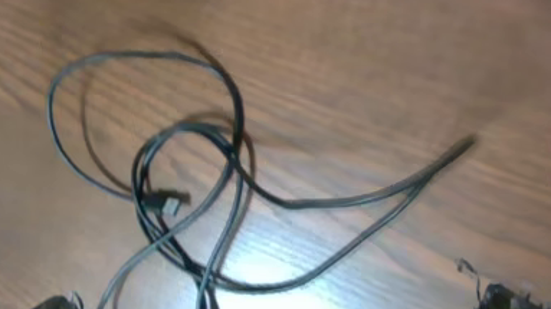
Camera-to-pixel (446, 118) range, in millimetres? 305 mm from the camera.
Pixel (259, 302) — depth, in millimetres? Depth: 351 mm.
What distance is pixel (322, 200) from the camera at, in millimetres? About 333 mm.
